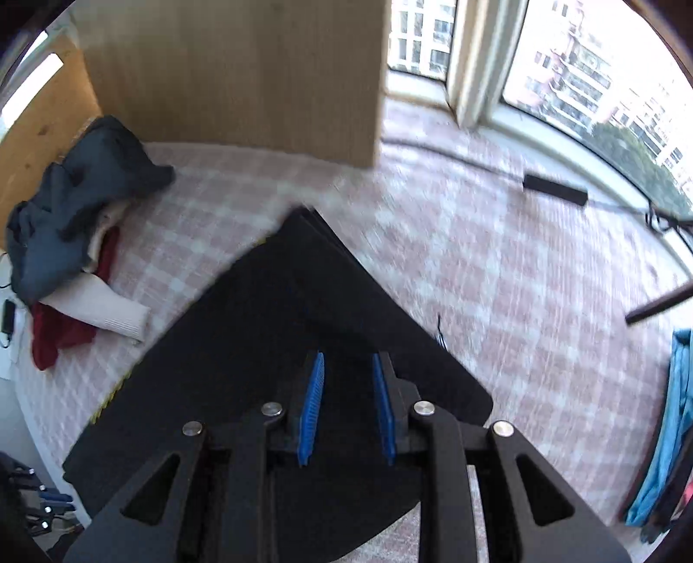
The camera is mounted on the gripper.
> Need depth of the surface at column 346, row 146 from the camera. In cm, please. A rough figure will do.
21cm, roughly.
